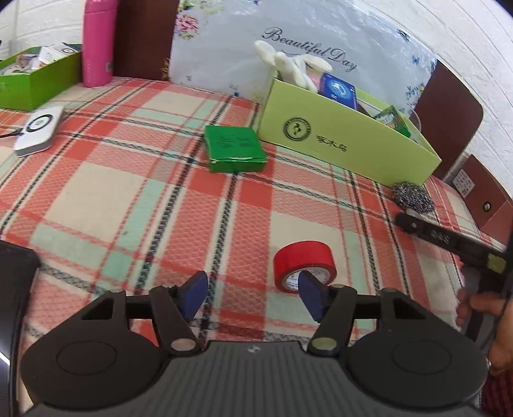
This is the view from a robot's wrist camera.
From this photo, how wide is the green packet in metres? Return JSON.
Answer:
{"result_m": 0.064}
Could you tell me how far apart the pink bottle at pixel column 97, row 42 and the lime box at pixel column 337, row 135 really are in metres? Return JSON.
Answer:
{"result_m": 0.434}
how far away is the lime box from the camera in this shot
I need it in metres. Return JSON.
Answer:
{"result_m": 0.282}
